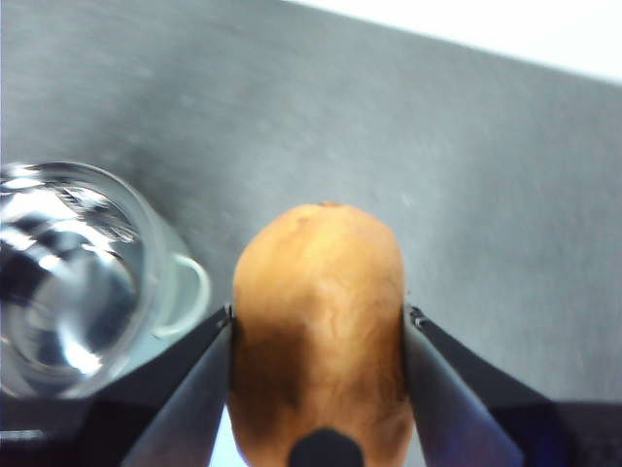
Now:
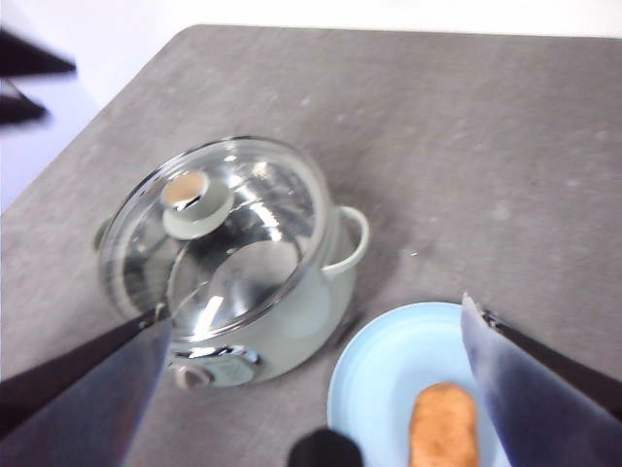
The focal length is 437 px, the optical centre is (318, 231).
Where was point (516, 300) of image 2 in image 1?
hidden
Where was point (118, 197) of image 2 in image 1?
out of view
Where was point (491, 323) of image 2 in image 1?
on the gripper
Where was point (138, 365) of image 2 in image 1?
on the gripper
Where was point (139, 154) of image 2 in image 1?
out of view
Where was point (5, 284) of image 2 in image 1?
out of view
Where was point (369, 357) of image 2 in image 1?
hidden
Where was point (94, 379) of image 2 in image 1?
on the gripper
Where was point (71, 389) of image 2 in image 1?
on the gripper
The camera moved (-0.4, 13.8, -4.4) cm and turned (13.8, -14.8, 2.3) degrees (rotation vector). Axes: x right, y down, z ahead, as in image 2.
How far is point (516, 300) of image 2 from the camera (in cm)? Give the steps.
In image 1: hidden, so can't triangulate
Depth by eye ≈ 41.7 cm
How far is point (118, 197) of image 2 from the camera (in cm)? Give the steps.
In image 1: out of view, so can't triangulate
Depth by eye ≈ 66.0 cm
